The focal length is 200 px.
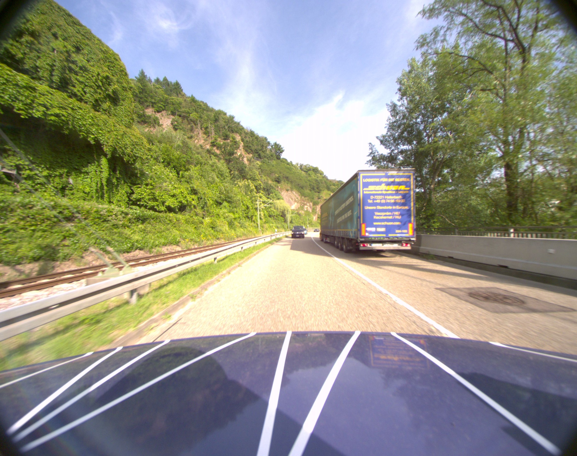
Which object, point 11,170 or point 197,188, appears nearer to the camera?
point 11,170

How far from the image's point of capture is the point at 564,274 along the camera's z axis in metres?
4.71

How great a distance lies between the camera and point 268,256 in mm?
12095

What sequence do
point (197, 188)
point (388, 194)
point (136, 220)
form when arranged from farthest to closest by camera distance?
point (197, 188) > point (136, 220) > point (388, 194)

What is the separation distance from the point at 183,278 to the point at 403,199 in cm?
839

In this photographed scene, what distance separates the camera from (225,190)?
36.3 metres

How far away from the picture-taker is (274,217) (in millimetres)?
77882

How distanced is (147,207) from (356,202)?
62.1ft

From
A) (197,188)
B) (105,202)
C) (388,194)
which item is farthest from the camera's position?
(197,188)

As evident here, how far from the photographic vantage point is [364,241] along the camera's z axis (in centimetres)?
845

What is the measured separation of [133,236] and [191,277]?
9.39m

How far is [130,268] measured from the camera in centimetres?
800

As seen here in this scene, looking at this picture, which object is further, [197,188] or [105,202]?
[197,188]

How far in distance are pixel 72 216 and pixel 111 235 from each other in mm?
1796

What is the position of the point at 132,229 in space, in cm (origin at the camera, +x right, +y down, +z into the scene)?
(-1013, -9, 1305)

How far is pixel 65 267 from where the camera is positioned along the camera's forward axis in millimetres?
8616

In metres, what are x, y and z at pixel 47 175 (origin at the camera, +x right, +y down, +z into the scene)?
(-14.64, -3.32, 12.27)

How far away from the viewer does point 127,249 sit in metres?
11.5

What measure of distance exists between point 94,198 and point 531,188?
78.1 ft

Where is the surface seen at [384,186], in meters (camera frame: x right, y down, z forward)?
(3.76, -1.73, 8.03)

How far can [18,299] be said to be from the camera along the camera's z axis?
4.92 m

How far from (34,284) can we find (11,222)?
3.78 meters

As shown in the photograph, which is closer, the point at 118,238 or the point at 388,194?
the point at 388,194
